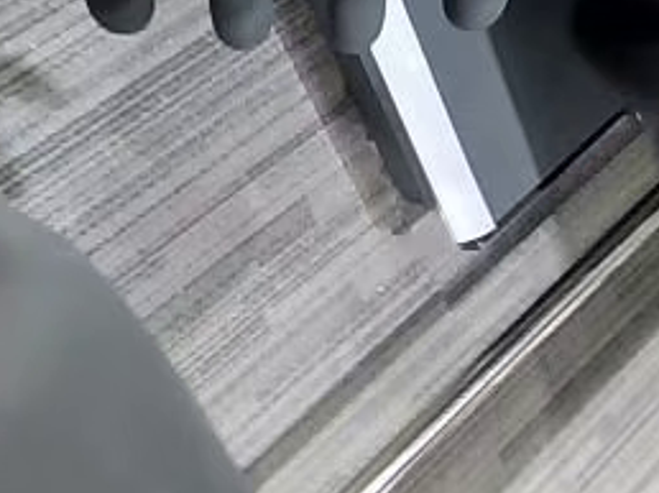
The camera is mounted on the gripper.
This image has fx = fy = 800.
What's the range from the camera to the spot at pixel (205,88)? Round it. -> Around 64 cm
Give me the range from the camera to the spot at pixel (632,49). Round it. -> Around 6 cm
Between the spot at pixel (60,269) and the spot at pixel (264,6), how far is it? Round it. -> Around 10 cm
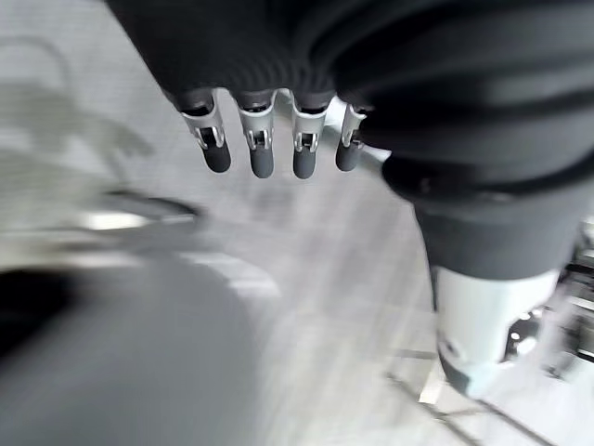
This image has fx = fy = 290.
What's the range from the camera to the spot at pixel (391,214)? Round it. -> Around 81 cm
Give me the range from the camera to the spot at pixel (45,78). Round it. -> Around 42 cm
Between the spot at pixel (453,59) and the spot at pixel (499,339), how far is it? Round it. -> Around 8 cm
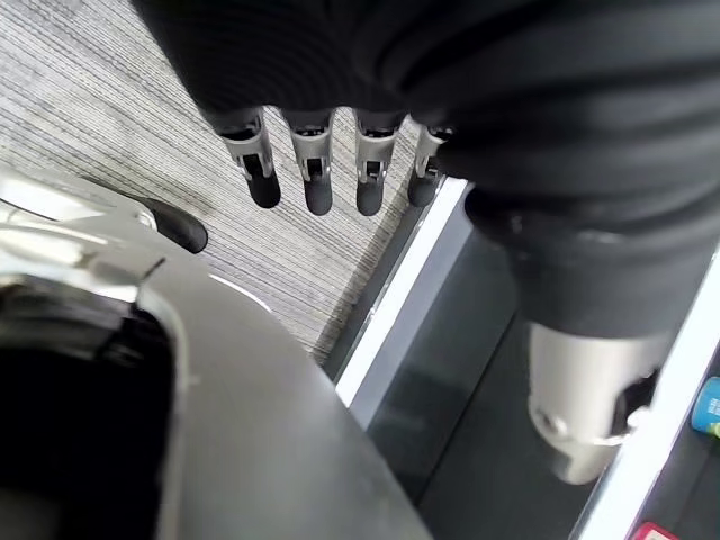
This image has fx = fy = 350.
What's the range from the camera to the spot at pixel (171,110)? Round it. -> Around 49 cm
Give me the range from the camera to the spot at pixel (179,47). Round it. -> Around 7 cm
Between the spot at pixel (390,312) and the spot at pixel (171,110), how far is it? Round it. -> Around 43 cm
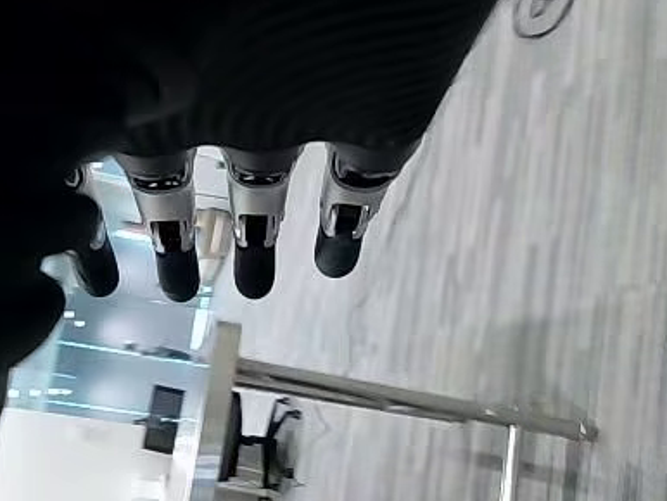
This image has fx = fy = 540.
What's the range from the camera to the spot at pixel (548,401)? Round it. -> Around 125 cm
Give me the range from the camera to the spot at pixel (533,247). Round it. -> Around 146 cm
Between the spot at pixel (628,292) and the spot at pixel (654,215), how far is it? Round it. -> Around 15 cm
